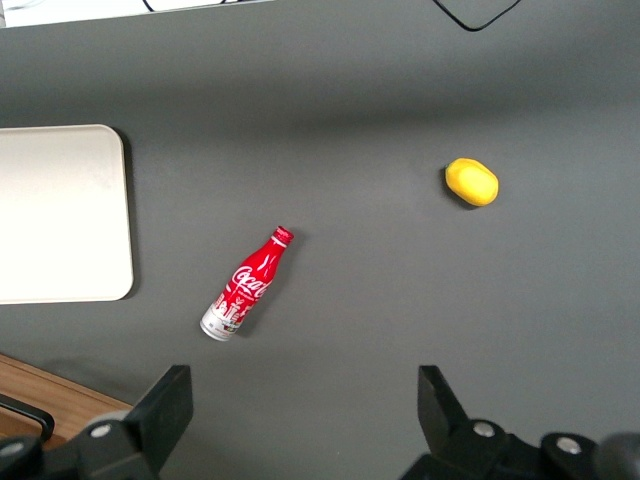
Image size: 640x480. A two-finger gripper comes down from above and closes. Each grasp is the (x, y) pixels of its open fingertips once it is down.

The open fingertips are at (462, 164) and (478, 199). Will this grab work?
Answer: No

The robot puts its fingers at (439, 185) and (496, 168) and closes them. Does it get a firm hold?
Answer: Yes

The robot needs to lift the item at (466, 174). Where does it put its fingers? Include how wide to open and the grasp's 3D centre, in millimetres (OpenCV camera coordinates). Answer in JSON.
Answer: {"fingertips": [[453, 201], [484, 162]], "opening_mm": 72, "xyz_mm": [211, -85, 563]}

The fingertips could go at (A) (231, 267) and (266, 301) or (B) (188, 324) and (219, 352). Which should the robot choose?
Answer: A

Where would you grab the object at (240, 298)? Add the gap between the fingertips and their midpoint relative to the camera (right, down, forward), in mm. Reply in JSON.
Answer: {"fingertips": [[231, 267], [270, 295]], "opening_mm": 72, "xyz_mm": [-110, 61, 578]}

